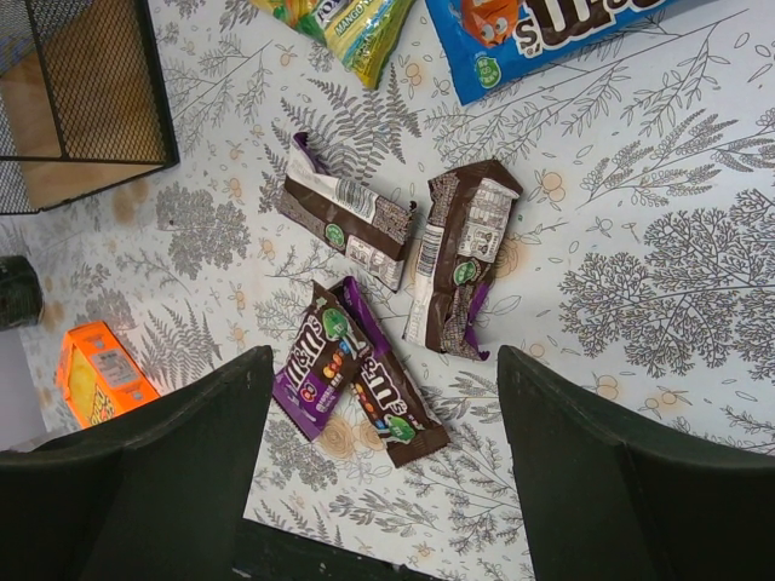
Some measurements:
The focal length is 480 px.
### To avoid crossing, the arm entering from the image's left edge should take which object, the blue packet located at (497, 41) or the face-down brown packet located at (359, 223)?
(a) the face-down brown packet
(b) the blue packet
a

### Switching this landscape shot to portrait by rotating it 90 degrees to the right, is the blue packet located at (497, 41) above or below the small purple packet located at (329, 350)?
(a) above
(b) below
b

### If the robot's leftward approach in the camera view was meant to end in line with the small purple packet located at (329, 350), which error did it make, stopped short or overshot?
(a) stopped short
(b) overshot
a

